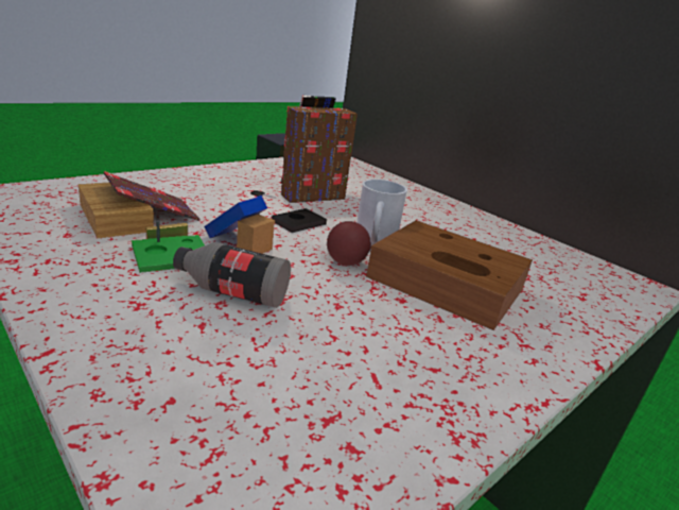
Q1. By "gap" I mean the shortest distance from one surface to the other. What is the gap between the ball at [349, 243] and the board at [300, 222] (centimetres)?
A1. 9.4cm

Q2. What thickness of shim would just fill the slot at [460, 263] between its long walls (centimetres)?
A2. 3.9cm

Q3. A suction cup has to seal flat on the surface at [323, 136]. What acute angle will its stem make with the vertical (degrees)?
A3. 90 deg

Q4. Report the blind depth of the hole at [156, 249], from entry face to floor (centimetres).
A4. 0.6cm

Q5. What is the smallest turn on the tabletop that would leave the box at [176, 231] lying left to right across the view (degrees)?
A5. 33 deg

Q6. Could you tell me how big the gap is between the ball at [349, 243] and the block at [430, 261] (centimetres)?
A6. 1.1cm

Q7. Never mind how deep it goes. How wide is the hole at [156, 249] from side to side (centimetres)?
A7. 3.0cm

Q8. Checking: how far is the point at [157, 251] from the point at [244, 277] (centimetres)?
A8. 18.9cm

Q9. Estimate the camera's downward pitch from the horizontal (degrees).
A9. 26 deg

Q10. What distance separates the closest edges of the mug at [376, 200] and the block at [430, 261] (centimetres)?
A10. 1.8cm

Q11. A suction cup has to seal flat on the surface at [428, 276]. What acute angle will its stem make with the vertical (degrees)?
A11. 90 deg

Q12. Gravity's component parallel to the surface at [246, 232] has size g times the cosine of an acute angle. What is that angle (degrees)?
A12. 1 deg

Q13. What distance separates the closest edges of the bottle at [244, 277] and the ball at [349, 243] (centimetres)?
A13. 9.8cm

